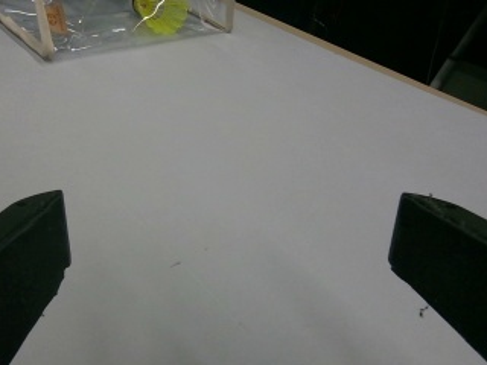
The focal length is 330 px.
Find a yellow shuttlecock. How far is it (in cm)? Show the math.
Pixel: (168, 19)
Opposite edges: (142, 17), (186, 17)
Span in pixels = 186 - 142 = 44 px
Actual span: about 5.4 cm
Distance from the camera = focal length * actual span / span in pixels = 330 * 5.4 / 44 = 40.5 cm
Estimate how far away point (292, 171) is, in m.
0.238
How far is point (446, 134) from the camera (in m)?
0.314
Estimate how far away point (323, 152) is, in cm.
26.2
